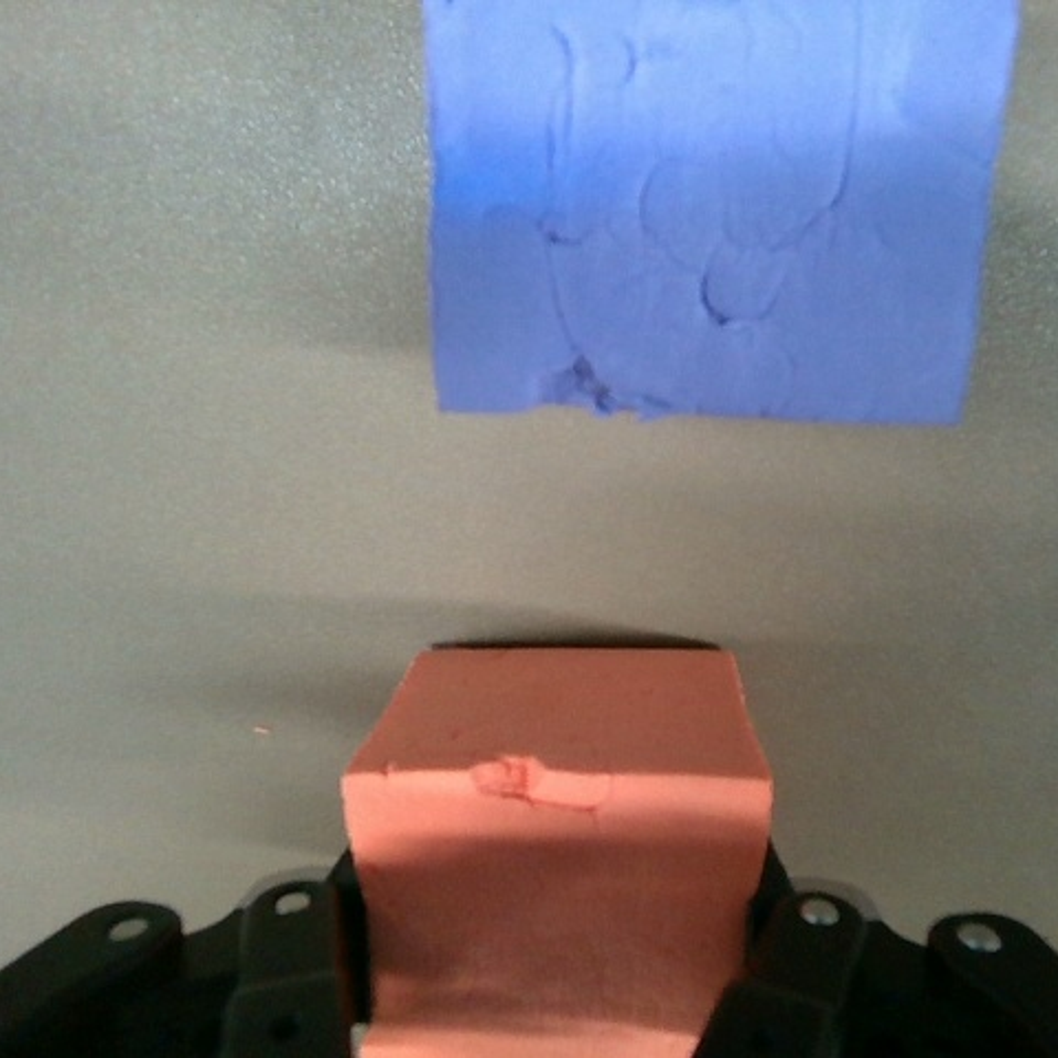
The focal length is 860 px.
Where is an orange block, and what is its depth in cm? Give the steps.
Pixel: (556, 810)
Opposite edges: (353, 853), (763, 853)
Apparent span = 763 − 353 = 410 px
Actual span ≈ 5.8 cm
Distance = focal length × actual span / apparent span = 860 × 5.8 / 410 = 12.2 cm
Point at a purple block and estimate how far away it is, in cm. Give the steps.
Pixel: (713, 208)
Opposite edges: (435, 211), (988, 211)
Apparent span = 988 − 435 = 553 px
Actual span ≈ 6.0 cm
Distance = focal length × actual span / apparent span = 860 × 6.0 / 553 = 9.3 cm
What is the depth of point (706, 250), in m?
0.094
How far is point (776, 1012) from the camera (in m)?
0.088
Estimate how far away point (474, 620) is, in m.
0.173
